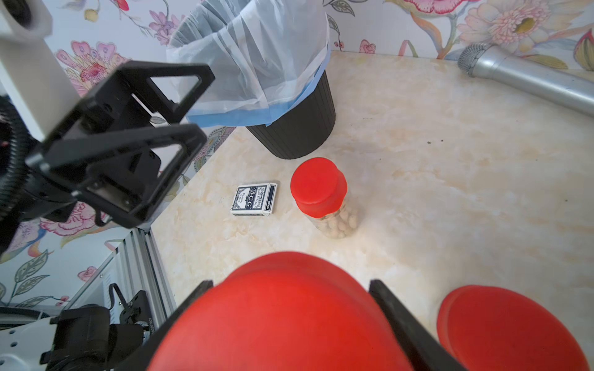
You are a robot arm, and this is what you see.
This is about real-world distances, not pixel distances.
Question: The spot at pixel (499, 323) is how far from the spot at pixel (159, 334)?
Answer: 198 mm

Question: What's the depth to the spot at pixel (159, 334)?
Answer: 65 mm

Question: Tell me how far it is between the spot at pixel (149, 283) and the spot at pixel (192, 259).
Answer: 136 mm

Question: Which one is more distant from the lens: the spot at pixel (400, 352) or the spot at pixel (192, 259)?
Answer: the spot at pixel (192, 259)

Question: What is the distance between the camera and the spot at pixel (499, 323)?
Answer: 137 mm

Question: How far back from the lens is the spot at pixel (149, 283)?
Answer: 497 mm

Question: Quick sanity check: the spot at pixel (484, 118) more than 200 mm out from the camera?
Answer: yes

Question: the depth at the spot at pixel (313, 259)?
Answer: 69 mm

